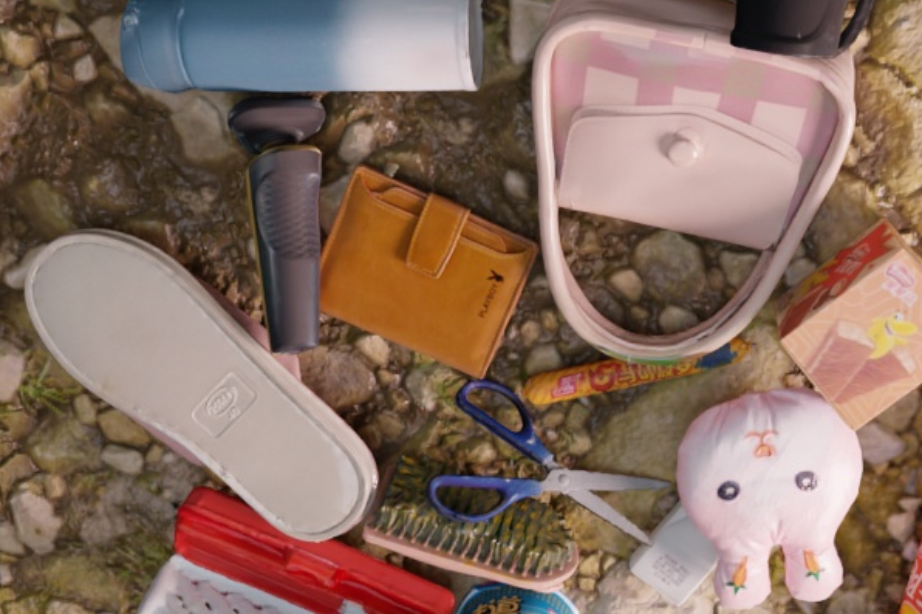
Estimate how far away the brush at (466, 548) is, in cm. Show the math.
Edges: (377, 495), (578, 564)
Physical span across the view ≈ 14.6 cm
Apparent span = sqrt((578 - 377)^2 + (564 - 495)^2) = 213 px
Focal length ≈ 1420 px
Distance = focal length * physical span / apparent span = 1420 * 14.6 / 213 = 97.3 cm
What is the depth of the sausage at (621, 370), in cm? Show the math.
Edges: (520, 393), (750, 346)
Physical span across the view ≈ 15.6 cm
Apparent span = sqrt((750 - 520)^2 + (393 - 346)^2) = 235 px
Distance = focal length * physical span / apparent span = 1420 * 15.6 / 235 = 94.3 cm
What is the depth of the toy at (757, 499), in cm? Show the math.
Edges: (749, 393), (749, 609)
Physical span across the view ≈ 14.2 cm
Apparent span = 609 - 393 = 216 px
Distance = focal length * physical span / apparent span = 1420 * 14.2 / 216 = 93.4 cm
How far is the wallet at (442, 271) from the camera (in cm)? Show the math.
Edges: (328, 232), (514, 310)
Physical span across the view ≈ 13.2 cm
Apparent span = sqrt((514 - 328)^2 + (310 - 232)^2) = 202 px
Distance = focal length * physical span / apparent span = 1420 * 13.2 / 202 = 92.8 cm
